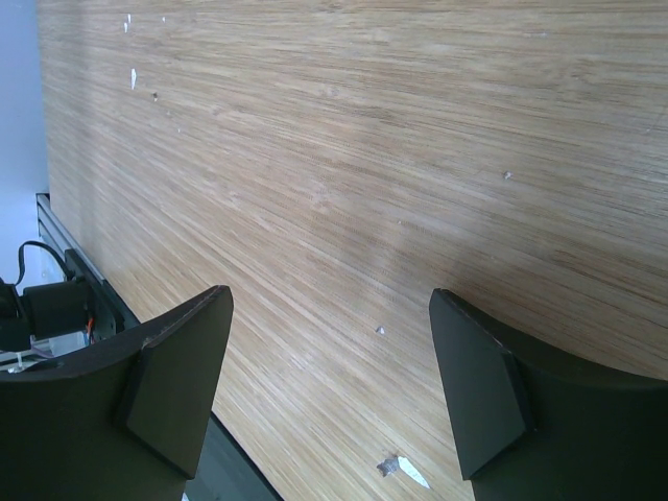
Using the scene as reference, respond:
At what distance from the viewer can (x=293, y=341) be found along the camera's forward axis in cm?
22.2

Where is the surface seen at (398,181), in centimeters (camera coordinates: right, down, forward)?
(2.4, -2.7, 16.0)

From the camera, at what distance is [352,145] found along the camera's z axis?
0.573 ft

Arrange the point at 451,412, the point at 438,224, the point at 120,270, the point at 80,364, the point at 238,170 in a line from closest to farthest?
the point at 80,364 → the point at 451,412 → the point at 438,224 → the point at 238,170 → the point at 120,270

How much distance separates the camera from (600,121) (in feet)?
0.360

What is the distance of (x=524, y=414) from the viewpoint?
0.252 feet

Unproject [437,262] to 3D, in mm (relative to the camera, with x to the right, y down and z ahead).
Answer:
(38, 5, 152)

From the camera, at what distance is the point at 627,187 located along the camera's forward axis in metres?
0.107

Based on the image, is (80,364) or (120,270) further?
(120,270)

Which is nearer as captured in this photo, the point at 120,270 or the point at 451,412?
the point at 451,412

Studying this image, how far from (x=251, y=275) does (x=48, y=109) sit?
0.505m

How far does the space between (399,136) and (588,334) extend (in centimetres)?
9.3

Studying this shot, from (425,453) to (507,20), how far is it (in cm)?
16.1

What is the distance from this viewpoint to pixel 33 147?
0.648 metres

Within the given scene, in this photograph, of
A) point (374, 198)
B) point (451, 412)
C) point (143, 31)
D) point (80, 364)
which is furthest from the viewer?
point (143, 31)

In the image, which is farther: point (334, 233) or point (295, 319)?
point (295, 319)

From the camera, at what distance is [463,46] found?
13.4 cm

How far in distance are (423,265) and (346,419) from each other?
0.093 metres

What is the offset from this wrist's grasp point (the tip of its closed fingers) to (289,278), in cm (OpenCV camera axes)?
(-2.2, -0.3, 6.8)

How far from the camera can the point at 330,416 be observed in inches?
8.19

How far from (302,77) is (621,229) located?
0.475 feet

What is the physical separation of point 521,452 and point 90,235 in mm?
527

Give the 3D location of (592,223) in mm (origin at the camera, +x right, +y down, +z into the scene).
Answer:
(72, -7, 114)

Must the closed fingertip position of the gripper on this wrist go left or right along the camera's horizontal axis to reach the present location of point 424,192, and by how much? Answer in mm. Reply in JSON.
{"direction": "right", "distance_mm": 36}

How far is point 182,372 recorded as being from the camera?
0.104 m

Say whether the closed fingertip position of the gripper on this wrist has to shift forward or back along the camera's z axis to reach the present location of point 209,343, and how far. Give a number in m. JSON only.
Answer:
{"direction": "back", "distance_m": 0.023}

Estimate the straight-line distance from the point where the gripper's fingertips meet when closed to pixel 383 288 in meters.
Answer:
0.032
